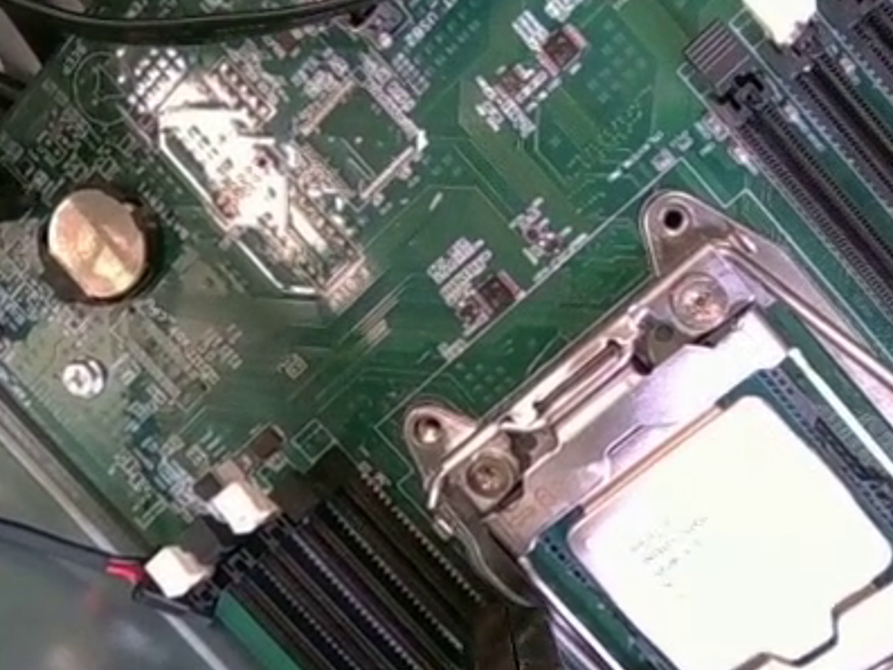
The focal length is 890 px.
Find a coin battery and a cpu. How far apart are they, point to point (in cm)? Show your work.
Coin battery: pixel (95, 246), depth ≈ 16.4 cm
Cpu: pixel (732, 540), depth ≈ 15.1 cm
Difference across the image ≈ 12.6 cm
Depth difference = 16.4 − 15.1 = 1.3 cm
Total distance = √(difference across the image² + depth difference²) = √(12.6² + 1.3²) = 12.7 cm
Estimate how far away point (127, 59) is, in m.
0.159
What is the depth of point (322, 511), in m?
0.170
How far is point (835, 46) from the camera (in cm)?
13.1
